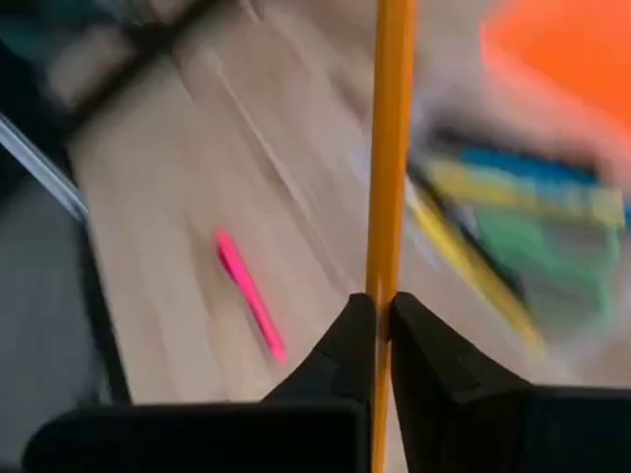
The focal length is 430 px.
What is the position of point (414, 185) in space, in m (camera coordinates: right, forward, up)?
(0.076, 0.320, 0.039)

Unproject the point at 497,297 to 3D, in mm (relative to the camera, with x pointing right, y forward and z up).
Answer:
(119, 270, -40)

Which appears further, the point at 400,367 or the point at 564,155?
the point at 564,155

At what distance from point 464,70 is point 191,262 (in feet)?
0.982

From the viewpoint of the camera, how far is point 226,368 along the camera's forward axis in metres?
0.355

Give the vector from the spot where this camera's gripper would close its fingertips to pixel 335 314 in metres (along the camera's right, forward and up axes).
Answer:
(-0.001, 0.218, -0.042)

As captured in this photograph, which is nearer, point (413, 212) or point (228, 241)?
point (413, 212)

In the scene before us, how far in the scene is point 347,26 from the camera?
0.430m

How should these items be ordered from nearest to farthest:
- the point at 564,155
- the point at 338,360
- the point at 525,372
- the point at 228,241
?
1. the point at 338,360
2. the point at 525,372
3. the point at 564,155
4. the point at 228,241

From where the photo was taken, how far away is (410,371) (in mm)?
75

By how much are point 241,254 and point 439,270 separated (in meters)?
0.181

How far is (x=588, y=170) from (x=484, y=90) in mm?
105

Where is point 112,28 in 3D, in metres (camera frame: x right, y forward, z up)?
(-0.245, 0.522, 0.252)

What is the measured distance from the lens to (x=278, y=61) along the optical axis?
45.9 centimetres

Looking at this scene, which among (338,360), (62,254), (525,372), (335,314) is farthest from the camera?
(62,254)

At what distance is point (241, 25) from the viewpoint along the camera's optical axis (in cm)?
51.2

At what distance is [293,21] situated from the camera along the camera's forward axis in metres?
0.470

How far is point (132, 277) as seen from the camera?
0.445 meters

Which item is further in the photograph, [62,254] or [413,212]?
[62,254]

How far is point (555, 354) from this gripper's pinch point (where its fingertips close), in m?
0.199

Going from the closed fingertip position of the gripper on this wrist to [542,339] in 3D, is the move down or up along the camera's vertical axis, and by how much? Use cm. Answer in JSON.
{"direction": "down", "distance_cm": 4.5}

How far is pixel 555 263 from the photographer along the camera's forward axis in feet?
0.831

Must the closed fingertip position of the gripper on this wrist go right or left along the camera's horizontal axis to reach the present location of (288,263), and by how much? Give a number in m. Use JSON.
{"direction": "left", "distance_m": 0.039}

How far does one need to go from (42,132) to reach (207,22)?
260 millimetres

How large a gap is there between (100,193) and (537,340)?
1.606ft

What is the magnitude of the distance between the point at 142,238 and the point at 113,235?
4.7 centimetres

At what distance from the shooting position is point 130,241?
46.6 cm
